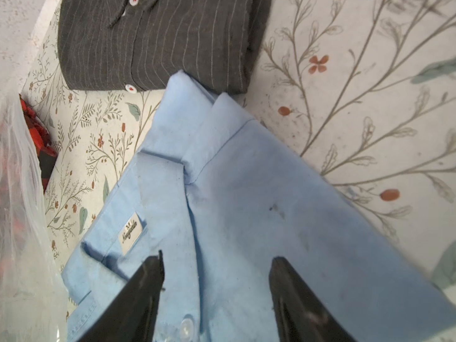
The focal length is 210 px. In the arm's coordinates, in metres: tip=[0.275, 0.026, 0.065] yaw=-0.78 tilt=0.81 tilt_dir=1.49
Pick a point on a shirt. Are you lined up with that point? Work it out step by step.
Shirt: pixel (231, 204)
Spot straight below the gripper: (253, 246)
Offset right in the image ≈ -0.017 m
Offset up in the image ≈ 0.023 m
Image right, in the arm's axes = (cos(yaw), sin(yaw)) = (cos(-0.78), sin(-0.78)) = (0.711, -0.703)
Image up, in the arm's axes = (-sin(yaw), cos(yaw)) = (0.703, 0.711)
Move = offset right * image right + offset up * image up = -0.017 * (0.711, -0.703) + 0.023 * (0.703, 0.711) = (0.004, 0.028) m
New position = tip + move = (0.275, 0.026) + (0.004, 0.028) = (0.279, 0.054) m
Distance to move = sqrt(0.004^2 + 0.028^2) = 0.028 m
Lined up (within 0.02 m)? 0.028 >= 0.02, so no
